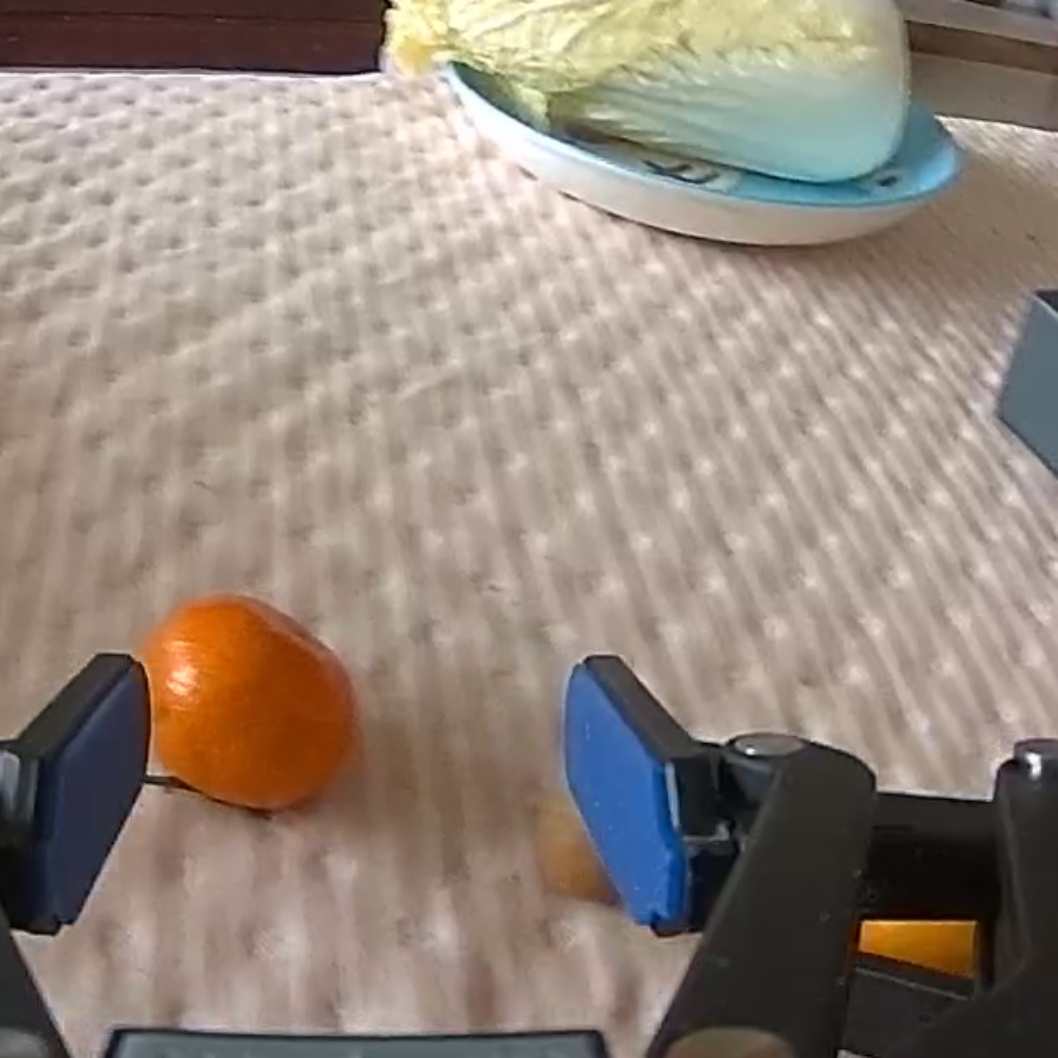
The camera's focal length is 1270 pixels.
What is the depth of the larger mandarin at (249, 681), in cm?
22.5
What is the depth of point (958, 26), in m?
2.56
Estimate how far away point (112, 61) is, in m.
1.76
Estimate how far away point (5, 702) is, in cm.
23.7
